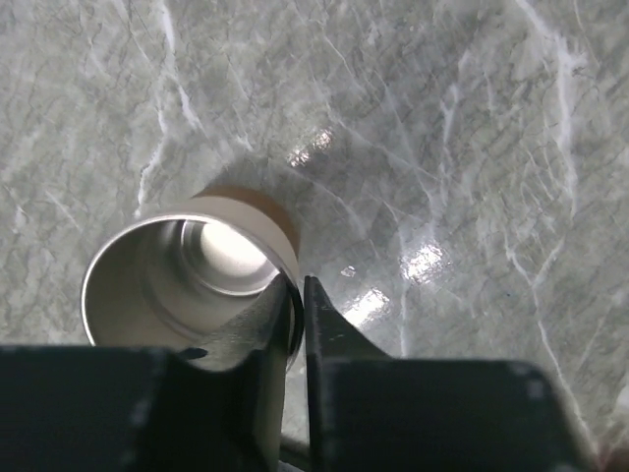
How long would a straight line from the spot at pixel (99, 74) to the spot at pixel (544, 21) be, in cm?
21.8 cm
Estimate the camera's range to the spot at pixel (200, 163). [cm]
20.5 cm
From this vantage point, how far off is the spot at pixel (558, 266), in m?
0.204 m
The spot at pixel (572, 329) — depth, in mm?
214 mm
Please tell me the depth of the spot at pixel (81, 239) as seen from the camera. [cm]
22.4 cm
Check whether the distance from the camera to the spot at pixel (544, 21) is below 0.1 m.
No
